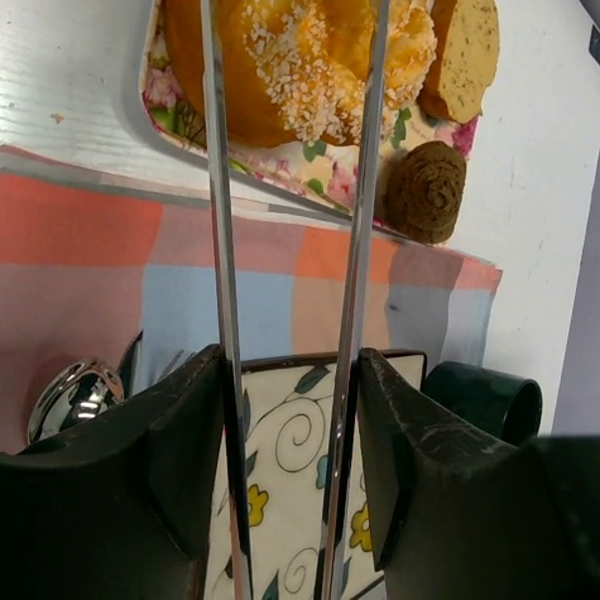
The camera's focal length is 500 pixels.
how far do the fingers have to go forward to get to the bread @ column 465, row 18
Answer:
12.5 inches.
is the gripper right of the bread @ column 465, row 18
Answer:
Nope.
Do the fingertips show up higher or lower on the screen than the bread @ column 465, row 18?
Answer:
Lower.
